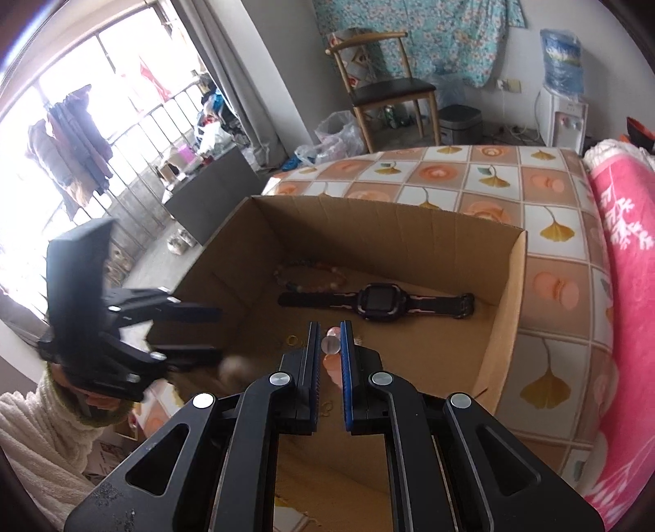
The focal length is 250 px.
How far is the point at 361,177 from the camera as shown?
0.433 meters

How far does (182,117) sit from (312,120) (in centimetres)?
147.7

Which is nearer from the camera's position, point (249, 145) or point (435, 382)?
point (435, 382)

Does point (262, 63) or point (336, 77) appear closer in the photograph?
point (262, 63)

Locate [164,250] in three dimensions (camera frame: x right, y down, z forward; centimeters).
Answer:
(-141.1, -15.3, 173.4)

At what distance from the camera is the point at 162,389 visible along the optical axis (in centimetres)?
29.6

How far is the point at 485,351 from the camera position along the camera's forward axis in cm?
19.5

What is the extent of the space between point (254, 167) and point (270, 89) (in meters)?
0.576

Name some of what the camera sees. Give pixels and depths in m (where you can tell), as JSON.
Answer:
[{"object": "black watch", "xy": [377, 304], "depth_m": 0.256}, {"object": "wooden chair", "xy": [389, 90], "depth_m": 0.942}, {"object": "open cardboard box", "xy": [512, 278]}, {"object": "beaded bracelet", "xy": [309, 275]}, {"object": "water dispenser", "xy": [563, 115]}, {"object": "pink bead bracelet", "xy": [330, 345]}]

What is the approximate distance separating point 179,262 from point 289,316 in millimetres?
1558

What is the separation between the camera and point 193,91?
1.725 m

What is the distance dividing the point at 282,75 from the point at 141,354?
157.5 centimetres

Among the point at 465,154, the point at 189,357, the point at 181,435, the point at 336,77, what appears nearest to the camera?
the point at 181,435

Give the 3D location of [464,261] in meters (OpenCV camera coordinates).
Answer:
(0.115, -0.006, 0.204)

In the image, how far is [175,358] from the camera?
135 mm

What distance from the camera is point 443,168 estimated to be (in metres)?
0.373

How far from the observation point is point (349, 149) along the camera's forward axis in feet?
4.445

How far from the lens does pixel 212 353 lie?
150 mm
